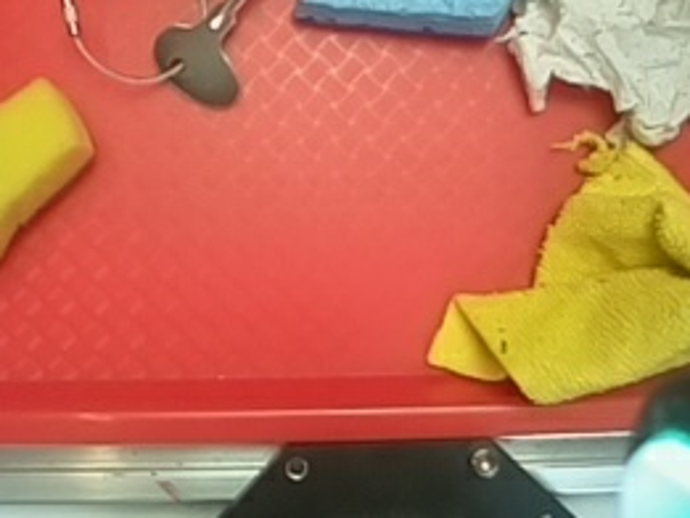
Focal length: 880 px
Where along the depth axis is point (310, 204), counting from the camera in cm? about 29.0 cm
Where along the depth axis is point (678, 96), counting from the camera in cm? about 27.8 cm
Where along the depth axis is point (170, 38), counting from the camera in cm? about 28.5 cm
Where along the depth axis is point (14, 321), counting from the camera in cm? about 28.5 cm
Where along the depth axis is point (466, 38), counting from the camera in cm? about 29.1 cm
